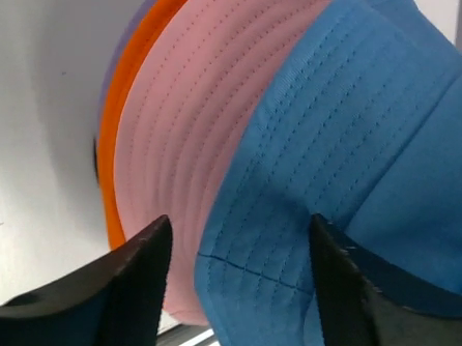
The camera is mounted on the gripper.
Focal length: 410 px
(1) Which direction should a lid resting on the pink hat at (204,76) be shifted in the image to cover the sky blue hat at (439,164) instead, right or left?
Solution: right
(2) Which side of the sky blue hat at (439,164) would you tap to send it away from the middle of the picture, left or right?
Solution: left
